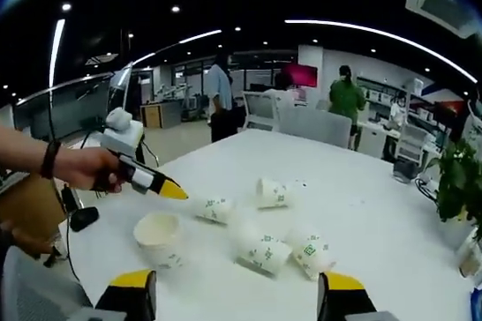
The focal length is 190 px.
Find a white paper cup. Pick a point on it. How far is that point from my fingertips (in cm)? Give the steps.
Where the fingertips would meet: pixel (250, 259), depth ≈ 12.8 cm
White paper cup: pixel (215, 209), depth ≈ 38.4 cm
Forward = object depth - fingertip depth = 38.4 - 12.8 = 25.6 cm
Right of the fingertips ≈ -5.2 cm
Down from the fingertips ≈ -0.1 cm
Distance = √(forward² + right² + down²) = √(25.6² + (-5.2)² + (-0.1)²) = 26.1 cm
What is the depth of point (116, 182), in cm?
27.1
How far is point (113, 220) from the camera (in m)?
0.397
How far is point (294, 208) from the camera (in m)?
0.456
